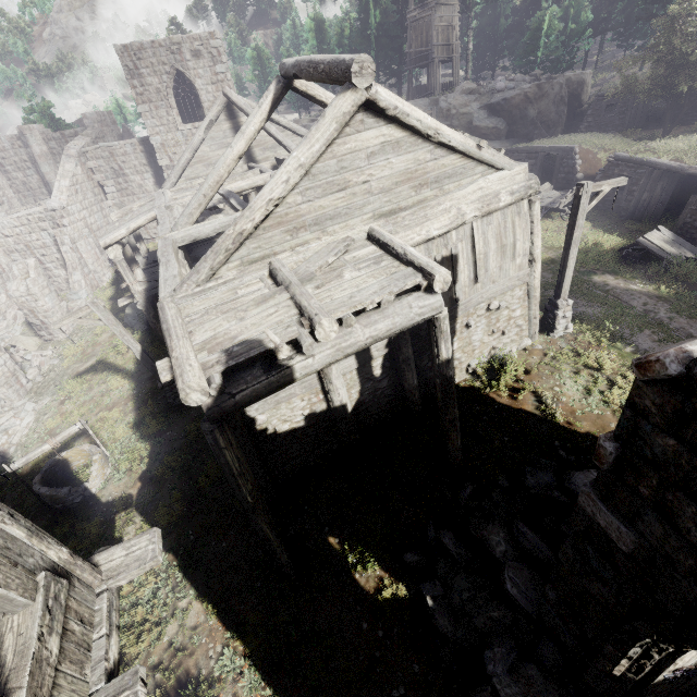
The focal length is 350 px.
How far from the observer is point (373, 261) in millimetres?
6906

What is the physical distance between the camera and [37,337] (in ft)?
64.8

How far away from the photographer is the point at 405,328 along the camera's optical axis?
6.35 metres

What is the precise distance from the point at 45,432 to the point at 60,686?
1485 cm

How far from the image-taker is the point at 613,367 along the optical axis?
10.5 m

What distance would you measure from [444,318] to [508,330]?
5513 millimetres

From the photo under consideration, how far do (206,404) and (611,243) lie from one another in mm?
19076

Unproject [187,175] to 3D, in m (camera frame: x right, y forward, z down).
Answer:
(-8.00, 17.36, -8.60)

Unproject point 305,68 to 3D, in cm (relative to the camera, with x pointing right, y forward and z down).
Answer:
(-92, 745, -600)

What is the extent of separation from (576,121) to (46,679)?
1734 inches

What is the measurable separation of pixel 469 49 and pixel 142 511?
159 ft

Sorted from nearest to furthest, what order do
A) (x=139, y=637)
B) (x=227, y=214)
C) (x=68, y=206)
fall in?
(x=139, y=637)
(x=227, y=214)
(x=68, y=206)

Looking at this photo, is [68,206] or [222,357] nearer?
[222,357]

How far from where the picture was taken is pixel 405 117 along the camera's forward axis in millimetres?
6578

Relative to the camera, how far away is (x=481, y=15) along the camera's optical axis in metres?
40.8

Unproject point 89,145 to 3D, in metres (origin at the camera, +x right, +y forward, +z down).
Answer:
(-18.22, 24.55, -14.31)

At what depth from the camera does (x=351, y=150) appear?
21.7ft

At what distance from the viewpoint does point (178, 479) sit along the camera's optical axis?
36.1ft

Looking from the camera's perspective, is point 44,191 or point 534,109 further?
point 44,191

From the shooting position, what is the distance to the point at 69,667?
3281 mm

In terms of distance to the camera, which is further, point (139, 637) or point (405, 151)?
point (139, 637)

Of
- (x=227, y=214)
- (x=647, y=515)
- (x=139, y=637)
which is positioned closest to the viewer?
(x=647, y=515)

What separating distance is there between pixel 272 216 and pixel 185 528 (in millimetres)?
8774
